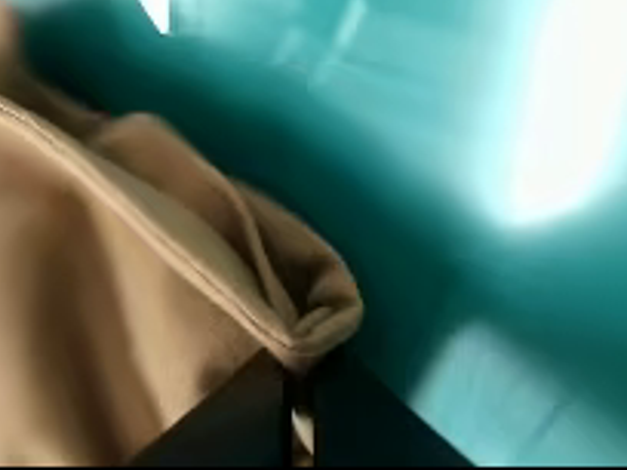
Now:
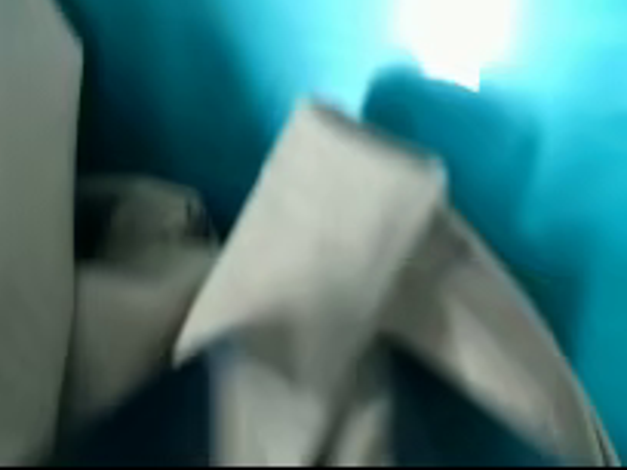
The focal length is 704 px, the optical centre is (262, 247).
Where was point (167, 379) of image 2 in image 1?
on the gripper
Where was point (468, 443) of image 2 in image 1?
on the gripper
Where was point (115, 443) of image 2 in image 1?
on the gripper
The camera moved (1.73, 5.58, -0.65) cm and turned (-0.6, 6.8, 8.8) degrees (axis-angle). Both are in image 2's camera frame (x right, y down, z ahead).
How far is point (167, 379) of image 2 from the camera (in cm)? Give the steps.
Match in image 1: it moves with the camera, so can't triangulate
Depth by eye ≈ 13.7 cm
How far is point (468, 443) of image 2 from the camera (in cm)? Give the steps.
Match in image 1: it moves with the camera, so can't triangulate
Depth by eye ≈ 11.1 cm
